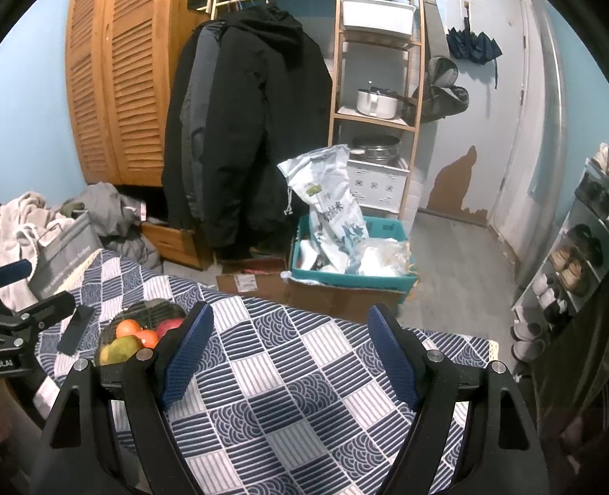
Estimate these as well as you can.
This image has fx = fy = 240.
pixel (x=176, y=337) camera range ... 7.9cm
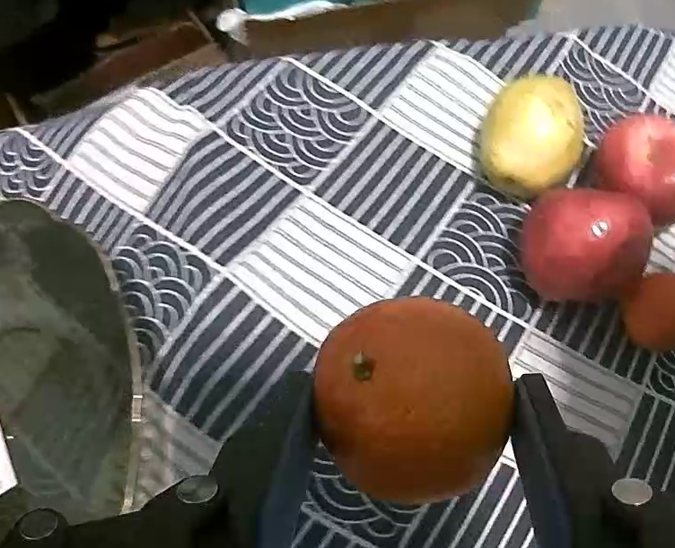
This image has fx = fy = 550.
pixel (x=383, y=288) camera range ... 29.3cm
